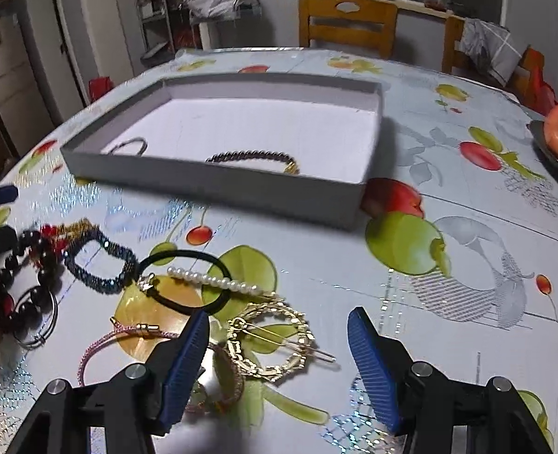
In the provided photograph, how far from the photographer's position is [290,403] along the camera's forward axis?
0.11 metres

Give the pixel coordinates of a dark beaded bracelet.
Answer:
[254, 157]

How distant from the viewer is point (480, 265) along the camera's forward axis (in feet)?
0.49

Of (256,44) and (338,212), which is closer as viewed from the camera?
(338,212)

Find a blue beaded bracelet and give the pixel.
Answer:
(103, 261)

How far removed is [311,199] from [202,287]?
7.9 cm

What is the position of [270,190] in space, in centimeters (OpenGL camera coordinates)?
(-0.5, 2.2, -17.0)

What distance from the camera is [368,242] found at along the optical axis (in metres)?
0.17

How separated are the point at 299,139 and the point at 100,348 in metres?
0.23

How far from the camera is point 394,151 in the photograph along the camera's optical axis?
24.0 centimetres

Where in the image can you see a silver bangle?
[131,145]

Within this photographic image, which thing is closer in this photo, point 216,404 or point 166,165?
point 216,404

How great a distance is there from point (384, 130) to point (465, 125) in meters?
0.13

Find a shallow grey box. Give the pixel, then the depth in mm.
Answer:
(214,184), 182 mm

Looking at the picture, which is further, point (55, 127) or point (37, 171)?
point (55, 127)

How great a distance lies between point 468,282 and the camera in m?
0.14

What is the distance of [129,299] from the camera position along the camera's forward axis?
0.480 ft

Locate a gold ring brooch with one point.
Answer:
(275, 345)

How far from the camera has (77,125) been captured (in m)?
0.37

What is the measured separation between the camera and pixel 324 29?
3.204ft

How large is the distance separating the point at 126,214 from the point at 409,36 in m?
1.29

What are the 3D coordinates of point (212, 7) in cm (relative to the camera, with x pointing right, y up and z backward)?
(-27.5, 93.9, -93.4)

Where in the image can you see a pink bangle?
(117, 345)
